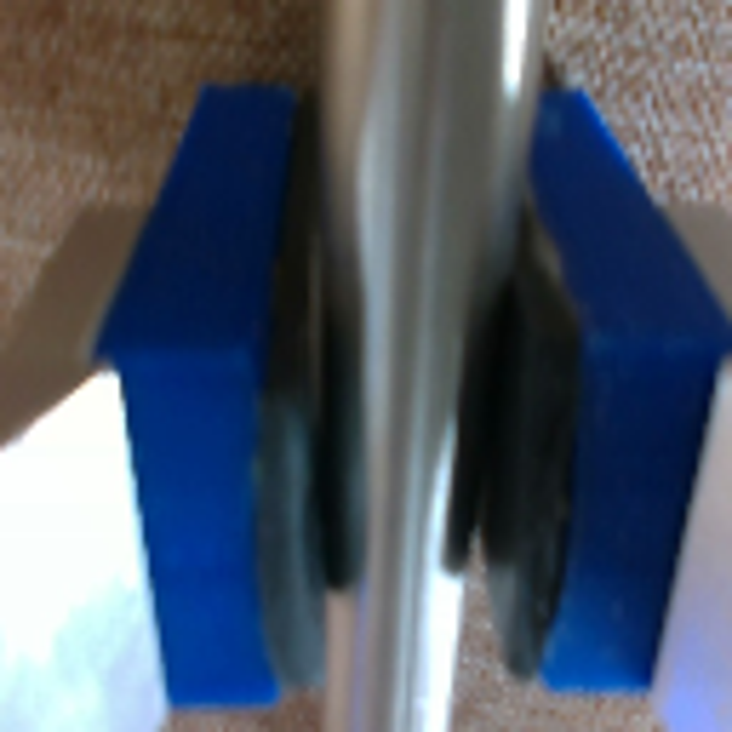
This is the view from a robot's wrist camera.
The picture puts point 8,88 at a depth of 13.2 centimeters.
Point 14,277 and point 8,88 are 2.8 centimeters apart.
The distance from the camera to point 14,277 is 14.4 centimeters.
